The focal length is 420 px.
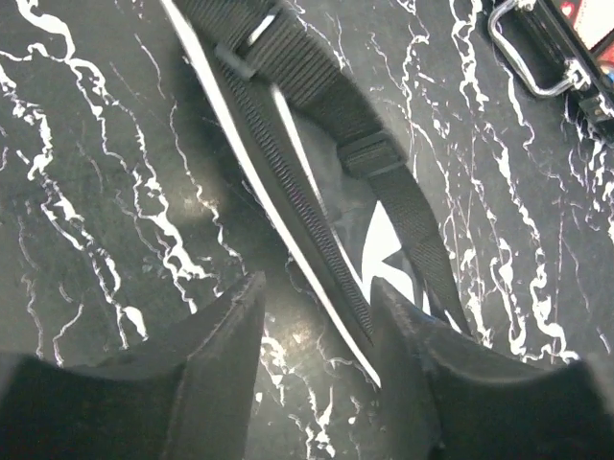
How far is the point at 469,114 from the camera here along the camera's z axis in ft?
1.311

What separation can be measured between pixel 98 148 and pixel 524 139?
0.394 m

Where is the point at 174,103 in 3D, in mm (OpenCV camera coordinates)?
(-107, -102, 339)

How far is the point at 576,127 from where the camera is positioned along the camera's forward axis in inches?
16.86

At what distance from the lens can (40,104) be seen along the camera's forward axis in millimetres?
318

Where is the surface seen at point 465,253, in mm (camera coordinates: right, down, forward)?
(156, 23, 402)

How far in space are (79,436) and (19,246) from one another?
0.314m

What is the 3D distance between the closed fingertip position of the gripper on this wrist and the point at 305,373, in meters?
0.244

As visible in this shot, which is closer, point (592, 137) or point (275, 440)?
point (275, 440)

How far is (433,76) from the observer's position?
39.0 cm

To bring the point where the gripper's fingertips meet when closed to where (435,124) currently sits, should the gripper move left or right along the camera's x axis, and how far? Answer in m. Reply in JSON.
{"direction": "right", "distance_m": 0.119}

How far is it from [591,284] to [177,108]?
17.86 inches

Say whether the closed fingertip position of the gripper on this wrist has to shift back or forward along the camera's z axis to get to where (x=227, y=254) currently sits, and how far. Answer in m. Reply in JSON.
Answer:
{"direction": "forward", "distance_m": 0.202}

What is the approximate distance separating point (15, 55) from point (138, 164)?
4.53 inches

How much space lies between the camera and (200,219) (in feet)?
1.134

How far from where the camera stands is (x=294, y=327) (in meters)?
0.365

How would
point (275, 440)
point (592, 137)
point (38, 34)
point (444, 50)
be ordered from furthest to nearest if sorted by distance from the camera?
point (592, 137), point (444, 50), point (275, 440), point (38, 34)

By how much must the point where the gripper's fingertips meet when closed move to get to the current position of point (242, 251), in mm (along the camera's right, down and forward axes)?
(-57, -1, 205)

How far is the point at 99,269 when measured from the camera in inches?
12.97

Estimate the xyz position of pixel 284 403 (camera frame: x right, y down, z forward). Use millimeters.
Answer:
(-20, 153, 364)

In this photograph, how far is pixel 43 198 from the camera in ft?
1.049

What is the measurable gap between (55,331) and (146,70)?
215mm

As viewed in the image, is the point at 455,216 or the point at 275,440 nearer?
the point at 275,440

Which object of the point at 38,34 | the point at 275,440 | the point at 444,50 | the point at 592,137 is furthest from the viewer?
the point at 592,137

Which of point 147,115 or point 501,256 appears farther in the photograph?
point 501,256

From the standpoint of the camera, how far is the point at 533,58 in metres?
0.413

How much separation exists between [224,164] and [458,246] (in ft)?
0.761
